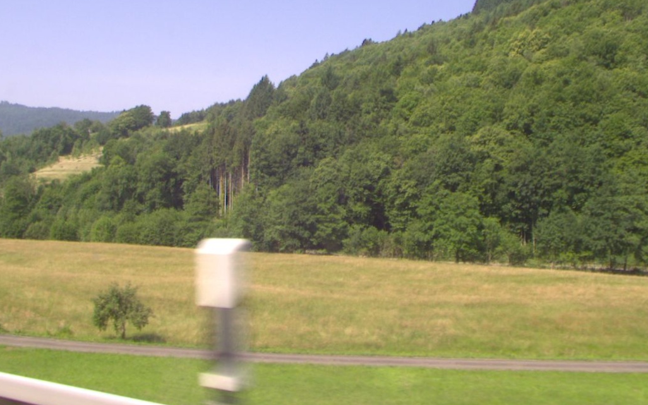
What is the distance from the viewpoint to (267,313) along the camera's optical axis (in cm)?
5966

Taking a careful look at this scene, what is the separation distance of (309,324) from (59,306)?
26.9 m

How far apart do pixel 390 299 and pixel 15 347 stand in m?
37.4

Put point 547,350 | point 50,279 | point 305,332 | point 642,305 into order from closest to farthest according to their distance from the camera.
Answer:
point 547,350, point 305,332, point 642,305, point 50,279

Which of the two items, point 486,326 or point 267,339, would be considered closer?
point 267,339

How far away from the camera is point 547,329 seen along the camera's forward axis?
56244 mm

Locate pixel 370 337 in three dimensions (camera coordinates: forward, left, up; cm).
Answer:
(5354, -391, -1116)

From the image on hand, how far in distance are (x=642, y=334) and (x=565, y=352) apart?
9.56m

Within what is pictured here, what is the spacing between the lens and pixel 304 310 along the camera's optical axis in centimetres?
6086

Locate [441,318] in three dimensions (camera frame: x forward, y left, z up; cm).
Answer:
(5875, -1091, -1042)

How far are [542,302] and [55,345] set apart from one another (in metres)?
48.7

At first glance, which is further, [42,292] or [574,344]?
[42,292]

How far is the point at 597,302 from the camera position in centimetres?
6633

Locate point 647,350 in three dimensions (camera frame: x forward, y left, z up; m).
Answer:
(50.86, -25.65, -11.40)

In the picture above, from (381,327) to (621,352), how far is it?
19056mm

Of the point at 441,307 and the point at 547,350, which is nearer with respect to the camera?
the point at 547,350

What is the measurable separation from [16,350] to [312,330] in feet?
79.3

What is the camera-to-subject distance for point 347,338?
52.6m

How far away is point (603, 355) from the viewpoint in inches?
1940

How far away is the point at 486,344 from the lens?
2030 inches

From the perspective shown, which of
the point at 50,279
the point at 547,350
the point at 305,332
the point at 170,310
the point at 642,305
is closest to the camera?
the point at 547,350

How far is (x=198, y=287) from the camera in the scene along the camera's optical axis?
70.2 metres

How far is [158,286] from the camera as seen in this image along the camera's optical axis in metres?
70.7
